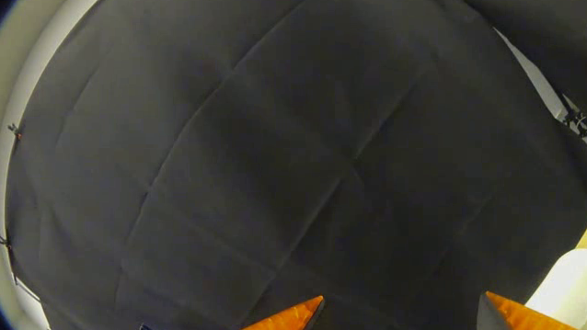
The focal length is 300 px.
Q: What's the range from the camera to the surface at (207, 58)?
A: 69.5 cm
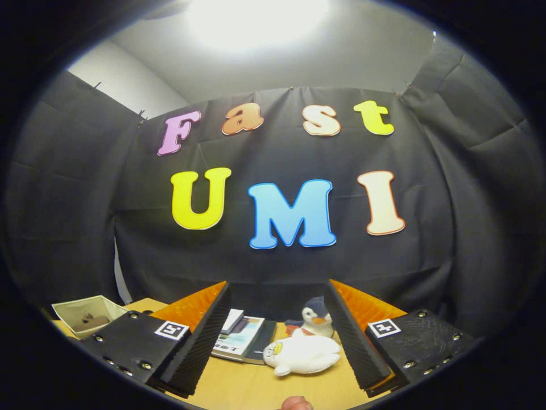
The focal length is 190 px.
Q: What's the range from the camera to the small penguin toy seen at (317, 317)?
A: 36.5 cm
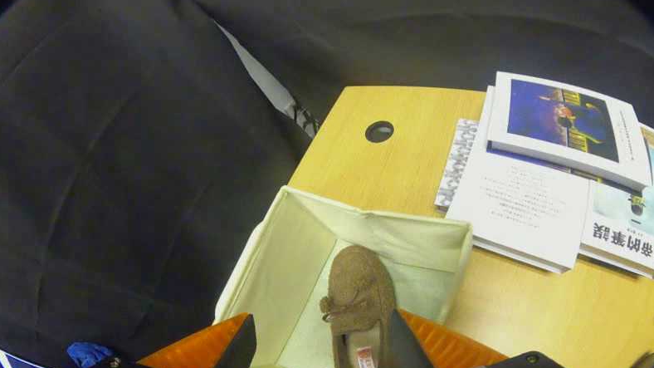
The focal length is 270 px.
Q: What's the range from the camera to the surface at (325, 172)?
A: 49.2 cm
